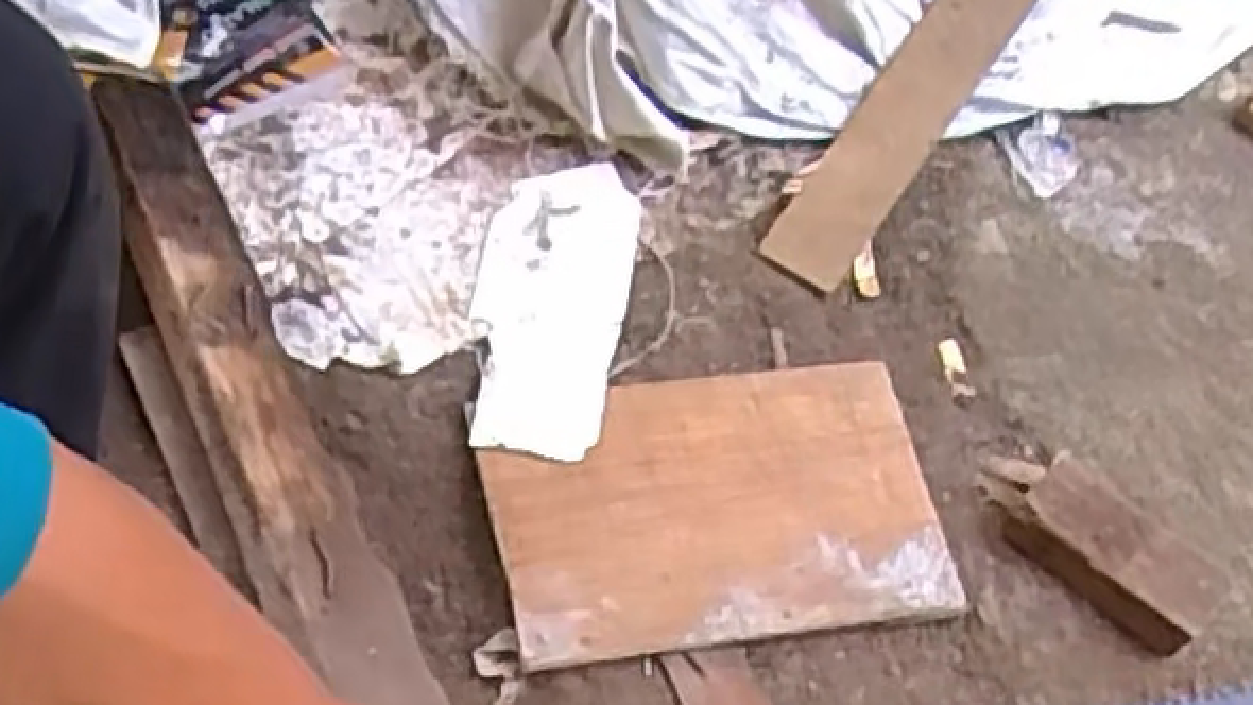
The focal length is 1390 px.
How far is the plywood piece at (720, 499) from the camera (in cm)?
83.6
